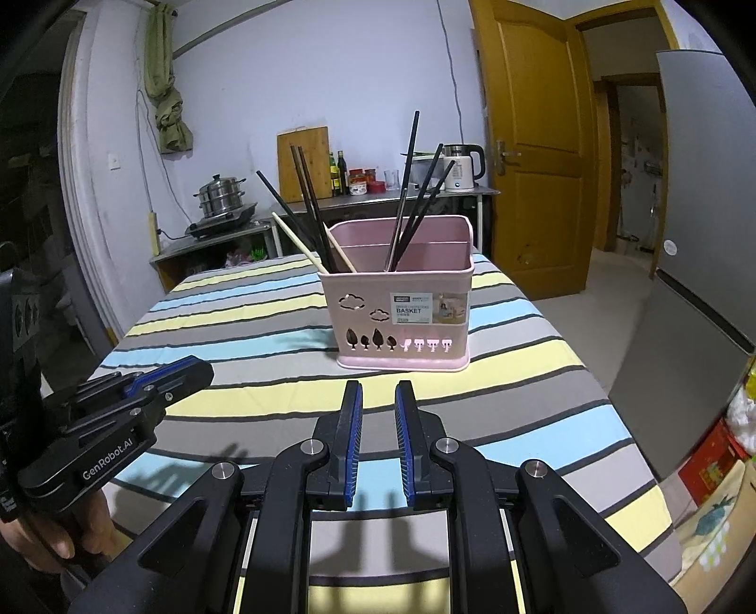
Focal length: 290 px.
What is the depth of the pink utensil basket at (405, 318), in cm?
27.2
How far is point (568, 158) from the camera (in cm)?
124.9
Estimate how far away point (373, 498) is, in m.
0.182
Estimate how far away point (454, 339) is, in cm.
27.9
